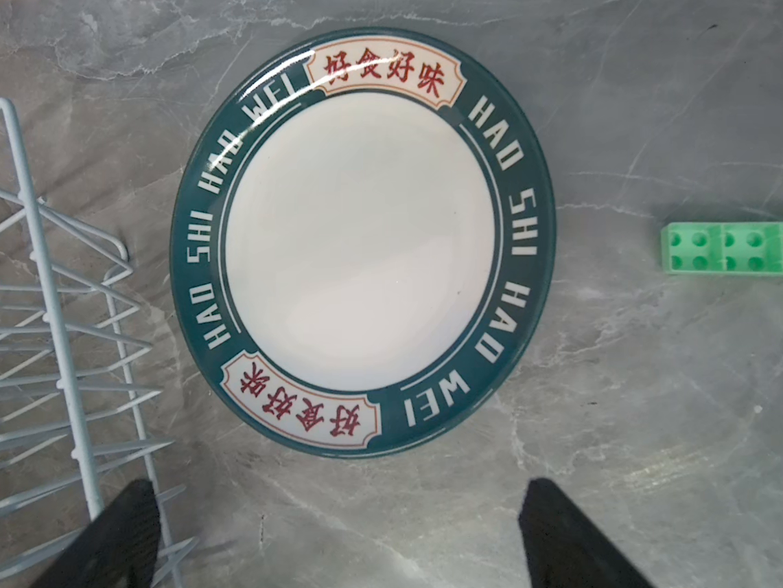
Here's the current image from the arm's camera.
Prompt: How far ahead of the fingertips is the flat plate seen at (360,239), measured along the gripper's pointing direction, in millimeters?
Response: 158

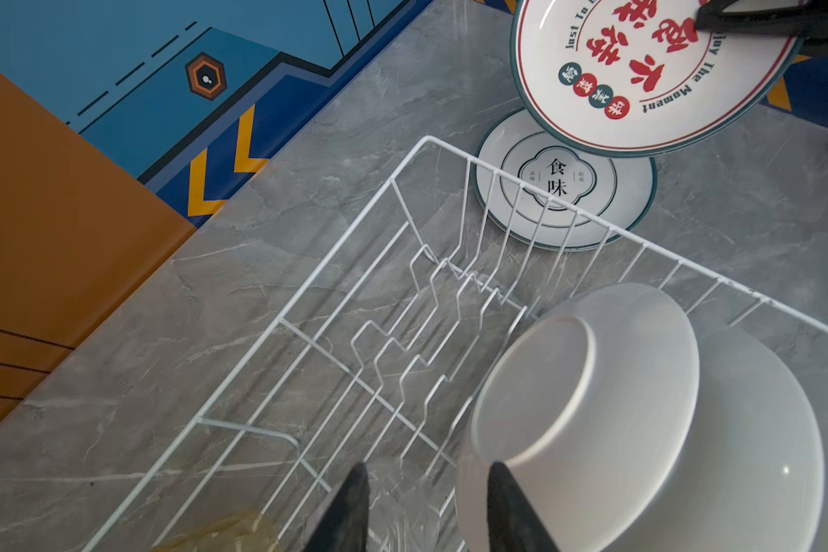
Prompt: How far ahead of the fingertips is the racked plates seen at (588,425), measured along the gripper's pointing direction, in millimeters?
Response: 67

